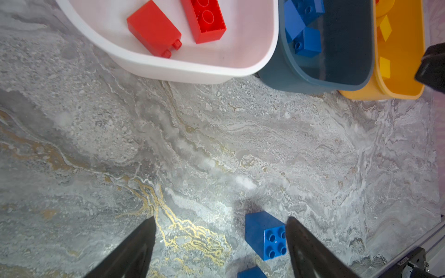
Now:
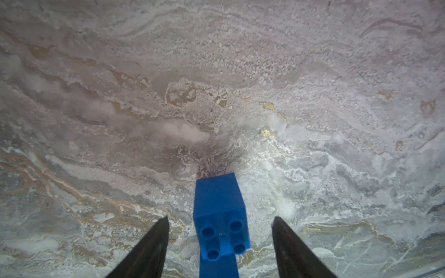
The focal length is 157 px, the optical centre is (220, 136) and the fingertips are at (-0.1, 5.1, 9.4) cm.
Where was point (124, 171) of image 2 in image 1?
[208, 204]
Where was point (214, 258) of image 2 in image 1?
[272, 257]
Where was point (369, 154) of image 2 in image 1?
[322, 206]
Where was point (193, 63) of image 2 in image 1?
[256, 148]
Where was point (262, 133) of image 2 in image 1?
[279, 188]
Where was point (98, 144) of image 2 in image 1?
[199, 184]
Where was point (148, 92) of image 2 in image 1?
[233, 158]
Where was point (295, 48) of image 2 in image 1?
[294, 149]
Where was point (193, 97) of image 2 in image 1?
[252, 164]
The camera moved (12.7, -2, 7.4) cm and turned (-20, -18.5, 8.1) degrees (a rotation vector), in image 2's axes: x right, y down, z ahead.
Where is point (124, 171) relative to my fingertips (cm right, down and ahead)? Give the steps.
Match in image 1: (208, 204)
Lens distortion: small
Without the rotation = (208, 204) rotated by (20, 18.5, -8.1) degrees = (264, 144)
Parallax in x = 264 - 124 = 140 px
Pixels from centre = 264 - 220 = 44 px
Depth = (focal length * move right - pixels from centre * move ahead) / parallax = (157 * 12.7 - 44 * 7.4) / 140 = (1993.9 - 325.6) / 140 = 1668.3 / 140 = 11.9 cm
Right of the camera ≈ -7.3 cm
Down from the camera ≈ 2.5 cm
From the fingertips = (right, down, depth) - fingertips = (-7.3, 2.5, 11.9) - (-0.1, 5.1, 9.4) = (-7.2, -2.6, 2.5) cm
If I closed now, would that point be between the fingertips? no
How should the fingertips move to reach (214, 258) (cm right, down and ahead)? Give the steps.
Match in image 1: (272, 257)
Lens distortion: small
Without the rotation = (272, 257) rotated by (20, 18.5, -8.1) degrees = (335, 187)
Parallax in x = 335 - 214 = 121 px
Pixels from centre = 335 - 220 = 115 px
Depth = (focal length * move right - pixels from centre * move ahead) / parallax = (157 * 12.7 - 115 * 7.4) / 121 = (1993.9 - 851) / 121 = 1142.9 / 121 = 9.4 cm
Right of the camera ≈ -0.4 cm
Down from the camera ≈ 6.9 cm
From the fingertips = (right, down, depth) - fingertips = (-0.4, 6.9, 9.4) - (-0.1, 5.1, 9.4) = (-0.3, 1.8, 0.0) cm
If I closed now, would that point be between the fingertips? maybe
